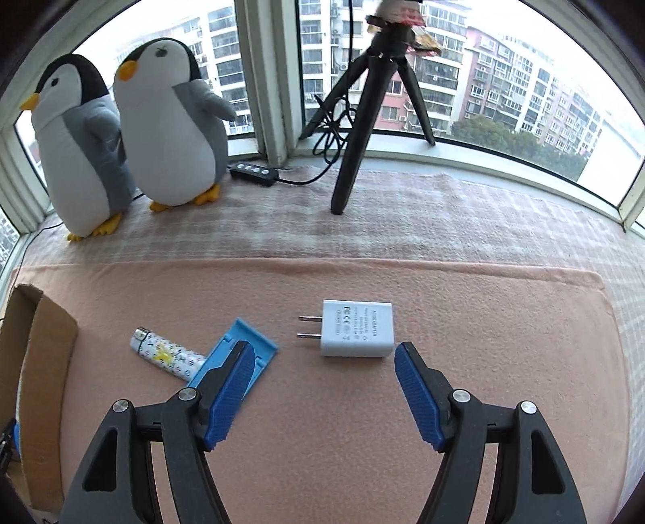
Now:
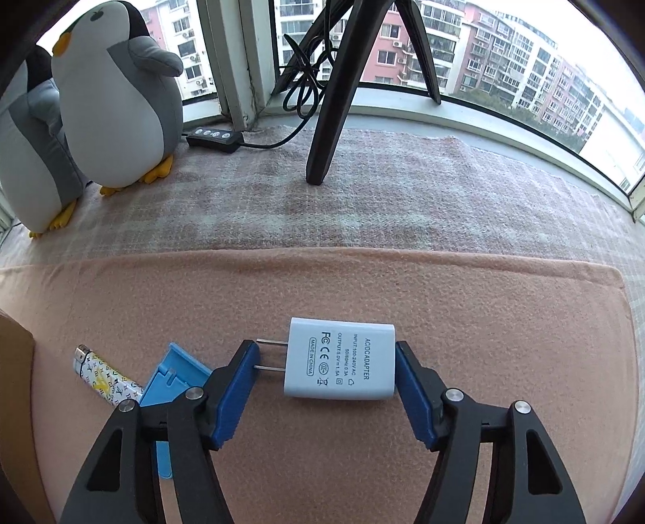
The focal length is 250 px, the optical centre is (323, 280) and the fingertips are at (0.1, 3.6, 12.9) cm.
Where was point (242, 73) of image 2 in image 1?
[278, 120]
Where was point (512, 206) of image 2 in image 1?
[491, 227]
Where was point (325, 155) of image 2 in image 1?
[346, 189]
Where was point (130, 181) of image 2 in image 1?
[183, 201]
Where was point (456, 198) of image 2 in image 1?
[443, 223]
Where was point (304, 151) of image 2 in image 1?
[328, 188]
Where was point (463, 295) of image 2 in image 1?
[446, 291]
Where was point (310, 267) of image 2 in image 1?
[336, 270]
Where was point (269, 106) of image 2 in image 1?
[297, 148]
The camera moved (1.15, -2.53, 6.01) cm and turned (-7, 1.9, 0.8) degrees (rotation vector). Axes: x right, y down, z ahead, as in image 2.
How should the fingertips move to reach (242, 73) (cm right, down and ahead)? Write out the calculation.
Same point in image 1: (278, 120)
Lens distortion: too large to triangulate
Estimated depth ≈ 16.3 cm
Right of the camera ≈ -7.6 cm
Down from the camera ≈ -19.2 cm
Offset = (right, down, depth) - fingertips = (-7.6, -19.2, 16.3) - (0.1, 3.6, 12.9) = (-7.7, -22.8, 3.4) cm
Would closing now pinch that exact spot? no
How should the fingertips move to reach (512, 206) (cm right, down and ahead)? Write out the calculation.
Same point in image 1: (491, 227)
Lens distortion: too large to triangulate
Estimated depth ≈ 17.4 cm
Right of the camera ≈ 17.5 cm
Down from the camera ≈ -6.8 cm
Offset = (right, down, depth) - fingertips = (17.5, -6.8, 17.4) - (0.1, 3.6, 12.9) = (17.4, -10.4, 4.5) cm
Would closing now pinch that exact spot? no
